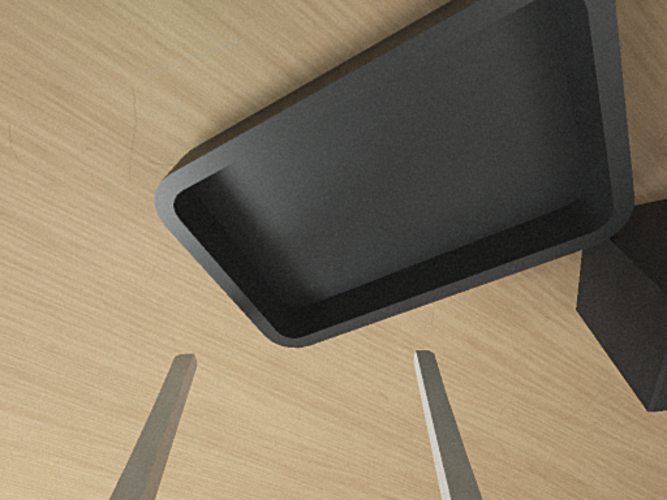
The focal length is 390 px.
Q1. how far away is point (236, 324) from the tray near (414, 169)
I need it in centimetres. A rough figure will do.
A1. approximately 10 centimetres

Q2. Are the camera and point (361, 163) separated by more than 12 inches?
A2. nope

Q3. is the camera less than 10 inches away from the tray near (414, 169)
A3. yep

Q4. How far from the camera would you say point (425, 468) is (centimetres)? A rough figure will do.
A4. approximately 24 centimetres

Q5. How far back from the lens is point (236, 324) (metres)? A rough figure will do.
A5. approximately 0.17 metres

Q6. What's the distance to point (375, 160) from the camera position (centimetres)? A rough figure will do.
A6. approximately 12 centimetres

